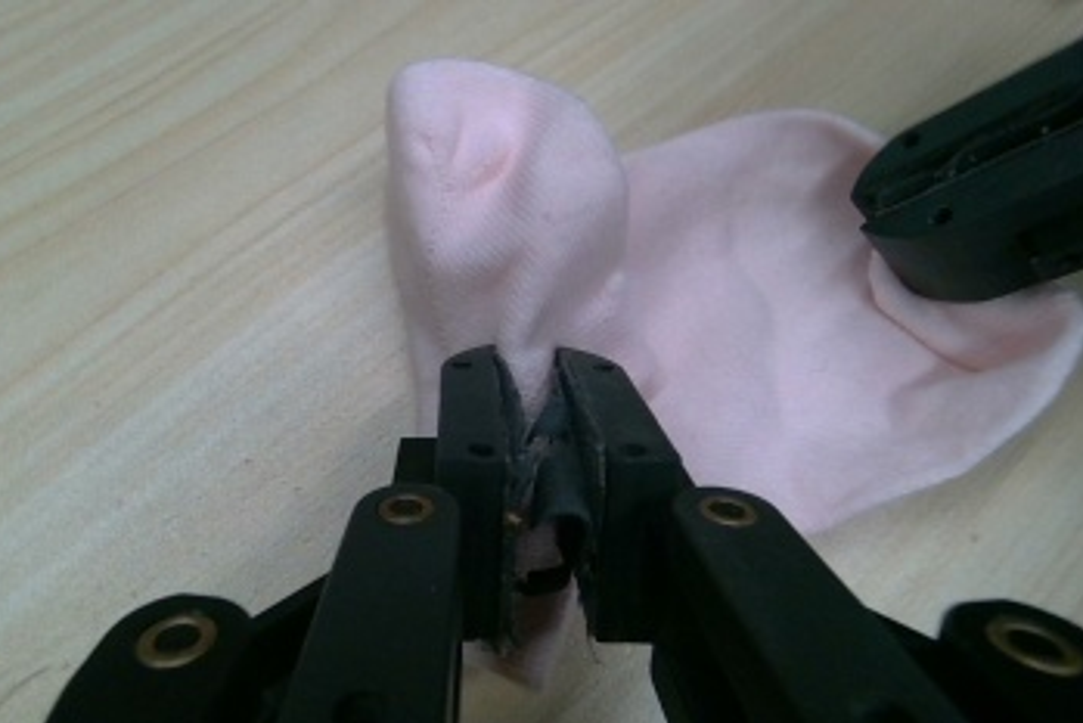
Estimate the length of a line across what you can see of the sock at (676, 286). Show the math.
Physical size ≈ 11.4 cm
Endpoints: (389, 213), (1062, 386)
Apparent size = √((1062 − 389)² + (386 − 213)²) = 695 px
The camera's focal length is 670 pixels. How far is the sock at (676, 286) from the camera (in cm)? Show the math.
Depth = focal length × physical size ÷ apparent size = 670 × 11.4 ÷ 695 = 11.0 cm
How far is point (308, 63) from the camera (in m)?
0.151
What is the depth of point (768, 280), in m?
0.117
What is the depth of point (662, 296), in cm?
11.3
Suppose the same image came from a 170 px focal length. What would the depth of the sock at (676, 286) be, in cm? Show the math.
Depth = focal length × physical size ÷ apparent size = 170 × 11.4 ÷ 695 = 2.8 cm
